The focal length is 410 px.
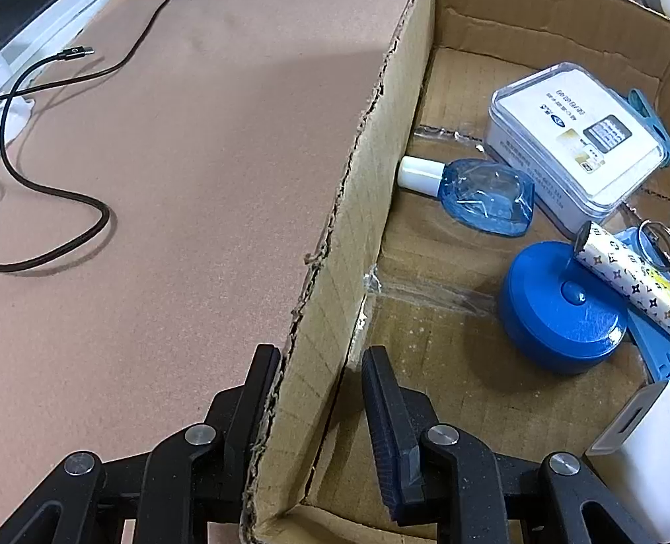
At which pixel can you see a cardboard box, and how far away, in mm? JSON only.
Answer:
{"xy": [366, 170], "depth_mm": 108}

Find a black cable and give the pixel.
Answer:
[44,189]

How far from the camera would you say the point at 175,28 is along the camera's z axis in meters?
0.258

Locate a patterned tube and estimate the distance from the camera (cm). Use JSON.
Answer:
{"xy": [650, 292], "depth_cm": 11.1}

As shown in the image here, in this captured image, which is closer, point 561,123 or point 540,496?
point 540,496

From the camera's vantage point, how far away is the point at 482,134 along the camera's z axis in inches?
6.91

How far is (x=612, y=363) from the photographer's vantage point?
0.123 m

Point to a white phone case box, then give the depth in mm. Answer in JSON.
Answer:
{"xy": [574, 144], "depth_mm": 139}

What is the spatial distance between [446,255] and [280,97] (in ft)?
0.413

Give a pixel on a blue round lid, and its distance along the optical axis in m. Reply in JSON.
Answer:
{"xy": [558, 315], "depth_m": 0.117}

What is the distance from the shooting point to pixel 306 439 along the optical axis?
0.100 metres

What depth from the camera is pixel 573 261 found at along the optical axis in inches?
5.03

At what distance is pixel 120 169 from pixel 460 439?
202 mm

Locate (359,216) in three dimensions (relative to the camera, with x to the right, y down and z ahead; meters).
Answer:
(0.007, -0.015, 0.110)

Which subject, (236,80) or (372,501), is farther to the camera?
(236,80)

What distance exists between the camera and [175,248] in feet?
0.544

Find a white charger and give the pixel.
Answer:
(657, 461)

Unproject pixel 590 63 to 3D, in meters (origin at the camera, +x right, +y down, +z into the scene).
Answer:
(0.155, -0.122, 0.184)

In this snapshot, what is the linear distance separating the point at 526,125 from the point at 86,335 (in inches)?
8.05

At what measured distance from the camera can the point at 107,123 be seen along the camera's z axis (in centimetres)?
21.1

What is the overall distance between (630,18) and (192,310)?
0.274 m

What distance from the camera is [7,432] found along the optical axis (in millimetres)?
128

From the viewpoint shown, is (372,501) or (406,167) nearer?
(372,501)
